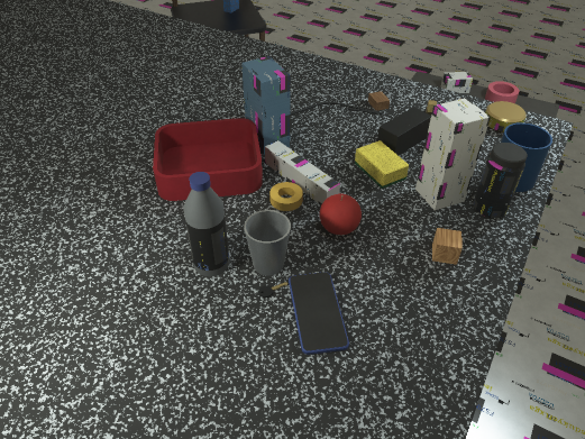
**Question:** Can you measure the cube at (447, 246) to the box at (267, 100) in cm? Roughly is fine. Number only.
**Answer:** 44

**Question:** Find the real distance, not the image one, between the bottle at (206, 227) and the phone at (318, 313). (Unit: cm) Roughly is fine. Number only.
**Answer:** 22

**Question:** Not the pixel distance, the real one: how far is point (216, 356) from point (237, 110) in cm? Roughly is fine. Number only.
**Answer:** 66

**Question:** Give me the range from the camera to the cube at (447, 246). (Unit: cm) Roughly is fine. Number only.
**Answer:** 88

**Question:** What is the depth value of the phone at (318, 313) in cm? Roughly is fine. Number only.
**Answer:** 81

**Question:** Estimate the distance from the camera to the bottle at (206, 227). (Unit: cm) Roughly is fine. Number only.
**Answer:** 80

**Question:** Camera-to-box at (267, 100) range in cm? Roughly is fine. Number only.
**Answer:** 103

